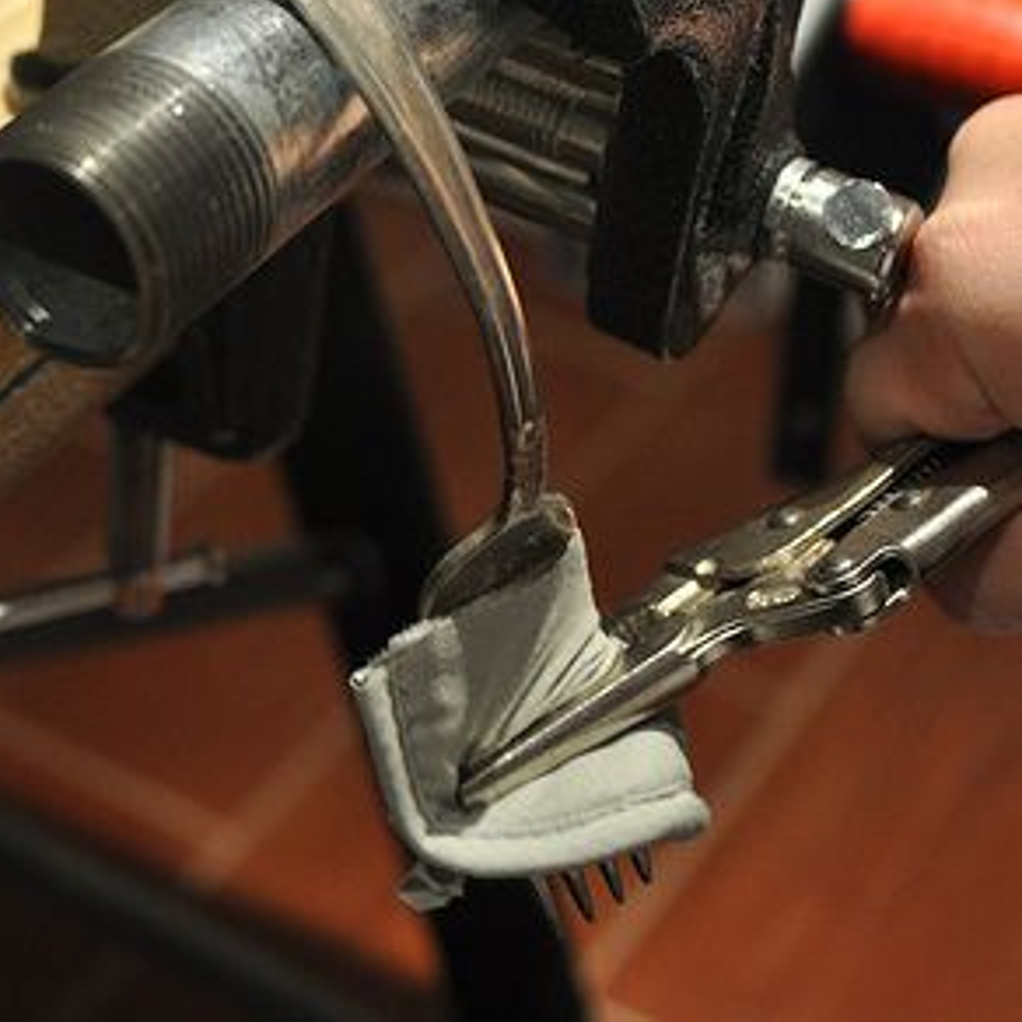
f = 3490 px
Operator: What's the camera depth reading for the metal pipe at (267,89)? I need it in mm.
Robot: 459 mm.
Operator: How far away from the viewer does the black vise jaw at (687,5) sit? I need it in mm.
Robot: 493 mm.
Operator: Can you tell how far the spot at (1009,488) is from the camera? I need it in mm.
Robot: 511 mm.
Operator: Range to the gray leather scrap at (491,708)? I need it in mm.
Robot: 489 mm.
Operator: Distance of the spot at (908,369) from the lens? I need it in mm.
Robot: 519 mm.
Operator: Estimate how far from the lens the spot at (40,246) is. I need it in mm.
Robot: 474 mm.
